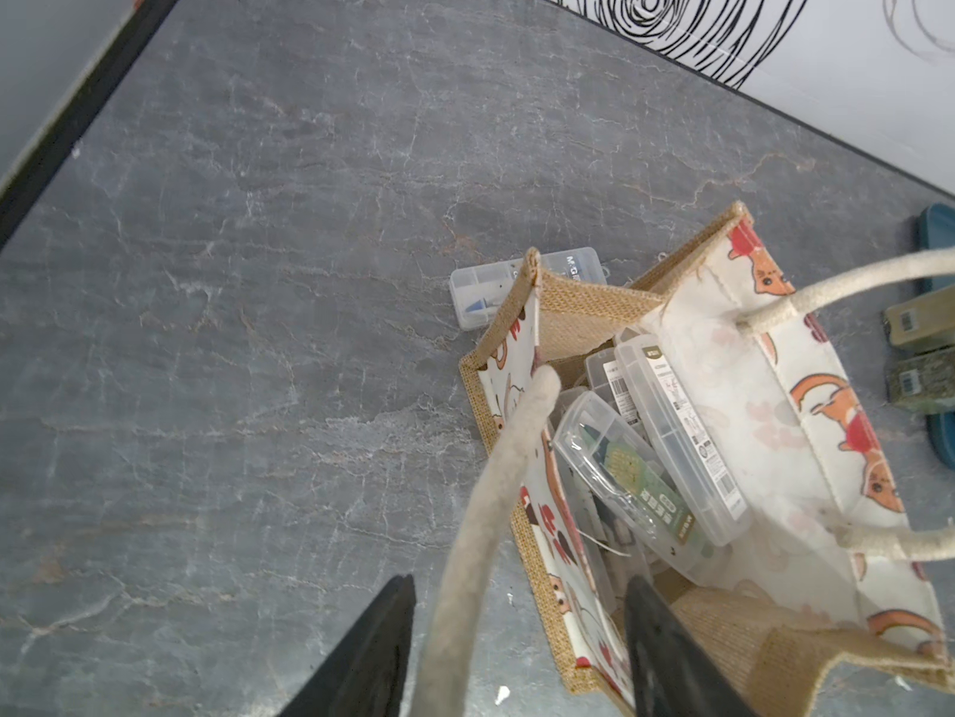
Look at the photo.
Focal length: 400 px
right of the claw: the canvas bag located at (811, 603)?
yes
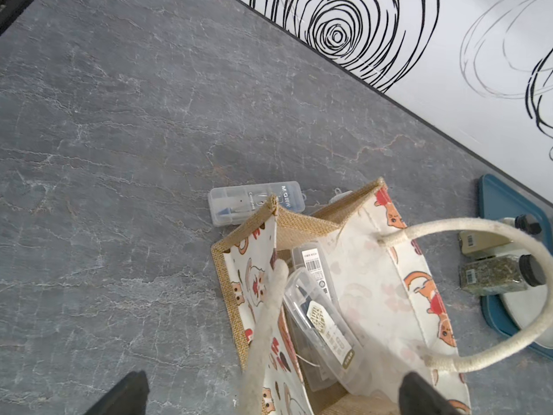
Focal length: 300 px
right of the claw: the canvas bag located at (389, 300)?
yes
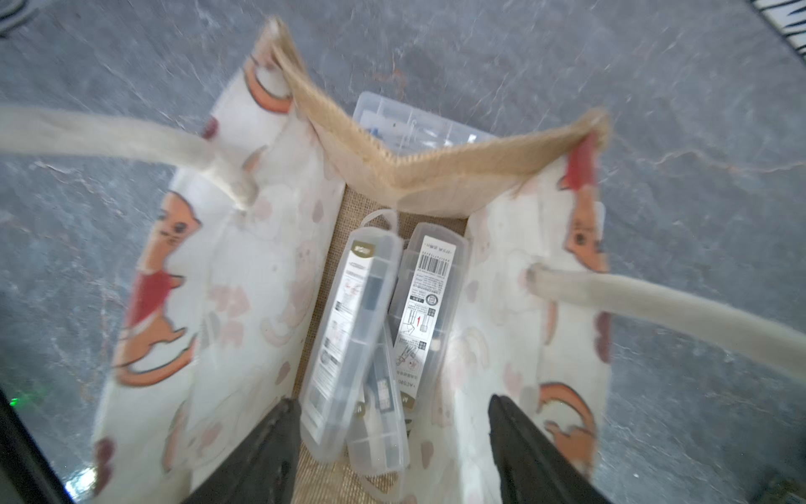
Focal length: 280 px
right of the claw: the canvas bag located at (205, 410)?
no
